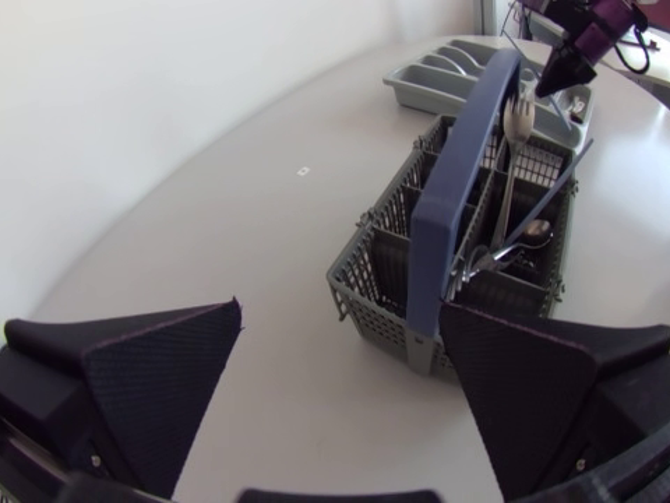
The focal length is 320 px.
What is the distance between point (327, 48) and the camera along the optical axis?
0.68m

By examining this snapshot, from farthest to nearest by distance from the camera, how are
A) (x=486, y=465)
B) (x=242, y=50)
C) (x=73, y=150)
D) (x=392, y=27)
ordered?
(x=392, y=27), (x=242, y=50), (x=73, y=150), (x=486, y=465)

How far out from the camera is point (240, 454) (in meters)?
0.26

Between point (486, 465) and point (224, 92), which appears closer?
point (486, 465)

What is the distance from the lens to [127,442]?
46mm

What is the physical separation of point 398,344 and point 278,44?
666 millimetres

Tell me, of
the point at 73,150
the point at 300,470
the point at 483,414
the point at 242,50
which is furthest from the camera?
the point at 242,50

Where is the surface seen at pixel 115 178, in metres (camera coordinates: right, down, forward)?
(-0.435, -0.136, 0.504)

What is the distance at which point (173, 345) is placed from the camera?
65 millimetres

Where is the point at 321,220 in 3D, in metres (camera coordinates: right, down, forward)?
(-0.017, -0.041, 0.410)

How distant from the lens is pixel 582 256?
0.28m

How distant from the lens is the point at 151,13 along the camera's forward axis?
0.38 m

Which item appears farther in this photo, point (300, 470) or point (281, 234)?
point (281, 234)

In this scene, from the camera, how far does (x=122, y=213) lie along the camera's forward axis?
0.55 metres

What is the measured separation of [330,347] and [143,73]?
563mm

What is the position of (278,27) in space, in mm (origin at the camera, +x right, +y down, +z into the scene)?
(-129, -495, 568)

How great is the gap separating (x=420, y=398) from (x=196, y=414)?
9.21 inches

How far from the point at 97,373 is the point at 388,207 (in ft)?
0.76

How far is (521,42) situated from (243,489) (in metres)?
1.11

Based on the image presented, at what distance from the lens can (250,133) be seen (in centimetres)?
59.7

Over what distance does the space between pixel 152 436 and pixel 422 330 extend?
0.506ft

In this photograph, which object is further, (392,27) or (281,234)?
(392,27)

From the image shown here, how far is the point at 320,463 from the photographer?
24.1cm
